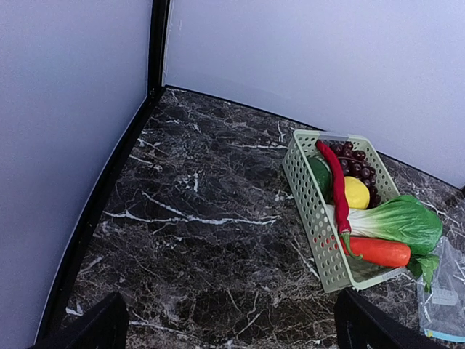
The side-to-side move that centers the gripper on the pale green slotted basket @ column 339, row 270 is 15.7 cm right.
Measured along the approach axis, the fingertips are short of the yellow lemon by 29.0 cm.
The depth of the pale green slotted basket is 31.1 cm.
The left/right displacement of the yellow lemon relative to the tool tip is 22.7 cm right.
